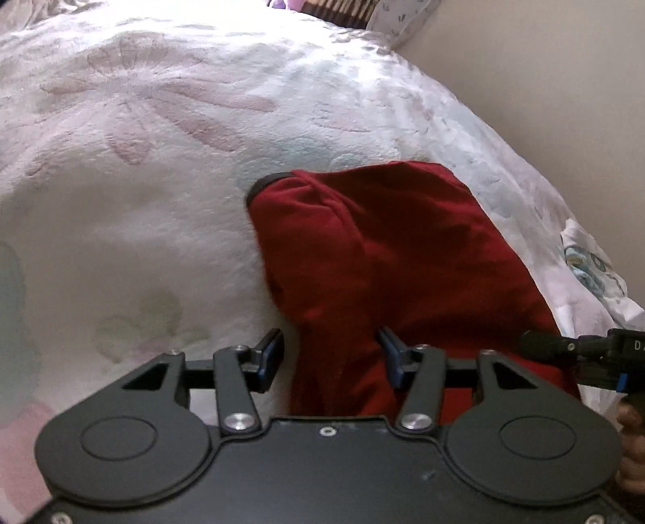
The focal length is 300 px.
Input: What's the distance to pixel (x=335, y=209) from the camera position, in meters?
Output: The camera is 0.163 m from pixel (x=335, y=209).
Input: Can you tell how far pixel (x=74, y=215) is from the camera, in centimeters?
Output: 13.8 cm from the camera.
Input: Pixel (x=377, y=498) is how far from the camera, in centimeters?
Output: I'd say 4.1 cm.
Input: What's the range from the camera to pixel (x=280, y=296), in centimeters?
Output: I'd say 16.0 cm.
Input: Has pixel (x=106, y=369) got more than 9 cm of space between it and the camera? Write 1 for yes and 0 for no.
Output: 1
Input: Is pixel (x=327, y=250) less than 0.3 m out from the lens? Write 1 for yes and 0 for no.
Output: 1
